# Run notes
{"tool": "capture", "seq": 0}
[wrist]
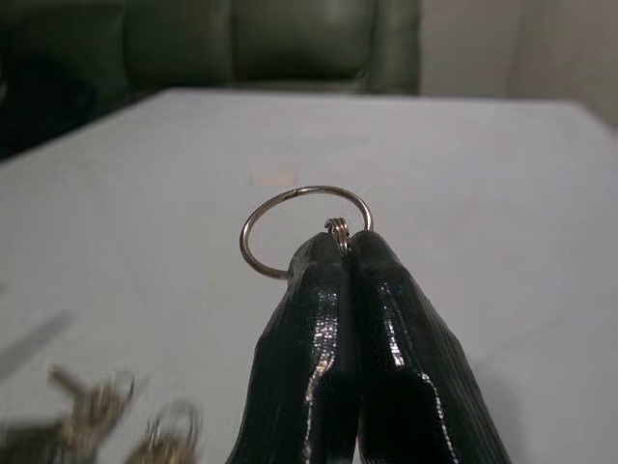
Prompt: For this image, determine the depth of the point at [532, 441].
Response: 6.7 inches

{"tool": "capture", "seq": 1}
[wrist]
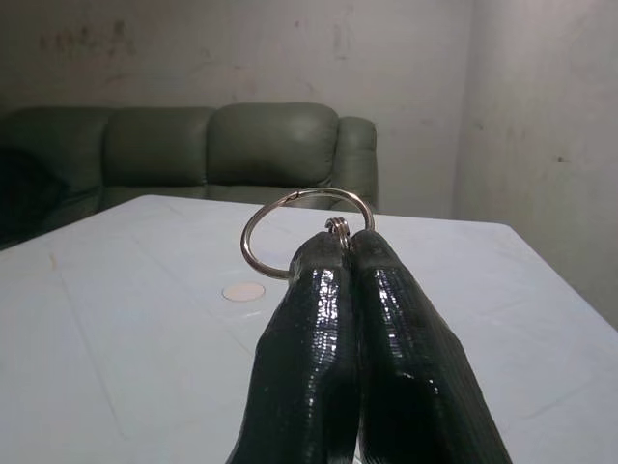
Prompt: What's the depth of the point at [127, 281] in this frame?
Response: 18.4 inches

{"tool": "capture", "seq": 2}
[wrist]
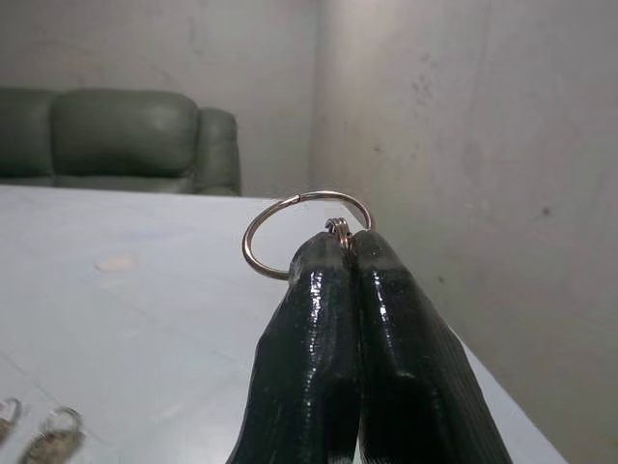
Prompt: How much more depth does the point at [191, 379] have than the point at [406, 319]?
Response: 10.0 inches

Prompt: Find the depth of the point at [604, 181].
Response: 15.5 inches

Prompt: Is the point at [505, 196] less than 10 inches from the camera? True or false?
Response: false

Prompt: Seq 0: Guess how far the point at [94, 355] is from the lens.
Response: 8.9 inches

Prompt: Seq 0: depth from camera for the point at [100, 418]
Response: 7.4 inches

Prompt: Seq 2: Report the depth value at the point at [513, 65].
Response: 21.1 inches

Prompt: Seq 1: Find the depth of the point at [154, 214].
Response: 31.9 inches

